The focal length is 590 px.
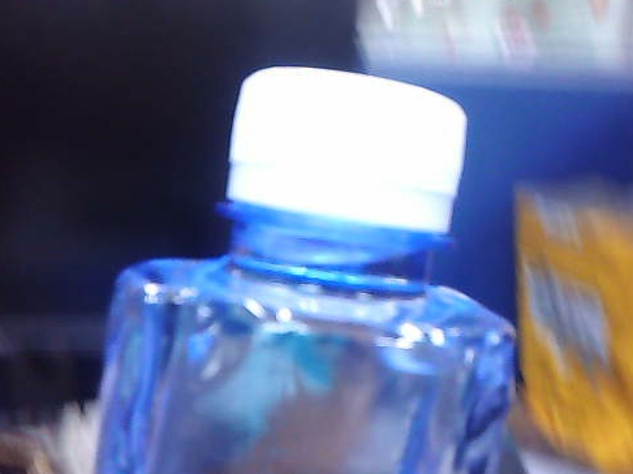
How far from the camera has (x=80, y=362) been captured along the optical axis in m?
0.684

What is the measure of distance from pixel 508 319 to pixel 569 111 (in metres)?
0.262

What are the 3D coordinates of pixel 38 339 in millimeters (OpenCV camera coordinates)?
(-252, 92, 559)

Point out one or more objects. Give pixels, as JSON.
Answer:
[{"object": "mineral water bottle", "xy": [301, 344]}]

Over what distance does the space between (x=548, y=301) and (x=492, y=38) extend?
2.308 meters

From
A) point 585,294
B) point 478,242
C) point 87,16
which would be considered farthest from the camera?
point 478,242

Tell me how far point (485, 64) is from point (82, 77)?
40.0cm

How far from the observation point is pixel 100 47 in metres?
0.482

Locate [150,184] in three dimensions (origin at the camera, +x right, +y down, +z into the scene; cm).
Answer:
(-14.3, -4.6, 52.0)

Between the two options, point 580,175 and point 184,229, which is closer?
point 184,229

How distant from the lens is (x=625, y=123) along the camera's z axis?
0.653 m

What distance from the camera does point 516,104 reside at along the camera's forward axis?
64.1 cm

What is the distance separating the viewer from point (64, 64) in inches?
19.08

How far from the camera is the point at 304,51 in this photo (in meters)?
0.490

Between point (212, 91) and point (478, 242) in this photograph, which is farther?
point (478, 242)

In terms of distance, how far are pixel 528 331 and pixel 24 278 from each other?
548 mm

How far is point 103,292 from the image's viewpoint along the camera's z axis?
548 mm

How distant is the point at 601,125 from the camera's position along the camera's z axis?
2.145 feet
